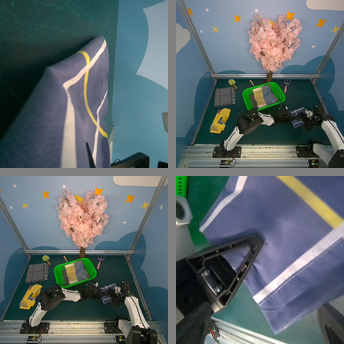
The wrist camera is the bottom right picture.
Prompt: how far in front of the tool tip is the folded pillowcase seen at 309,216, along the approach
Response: 0.052 meters

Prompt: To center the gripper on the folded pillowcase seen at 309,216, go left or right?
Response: right

